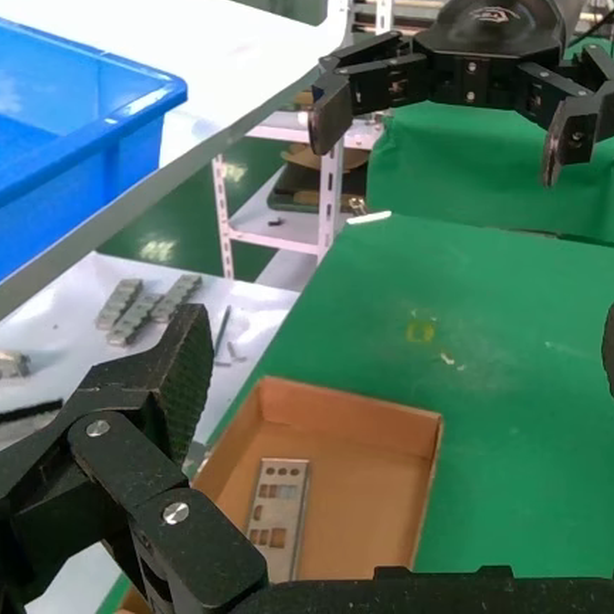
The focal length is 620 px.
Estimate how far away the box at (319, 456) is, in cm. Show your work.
Real size ≈ 13.7 cm
Edges: (300, 542), (334, 390)
Size in the image = √((334 - 300)² + (542 - 390)²) = 156 px
Distance = focal length · real size / size in the image = 620 · 13.7 / 156 = 54.4 cm
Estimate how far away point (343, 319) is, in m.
0.758
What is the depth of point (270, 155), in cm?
275.2
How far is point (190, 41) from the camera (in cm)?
68.7
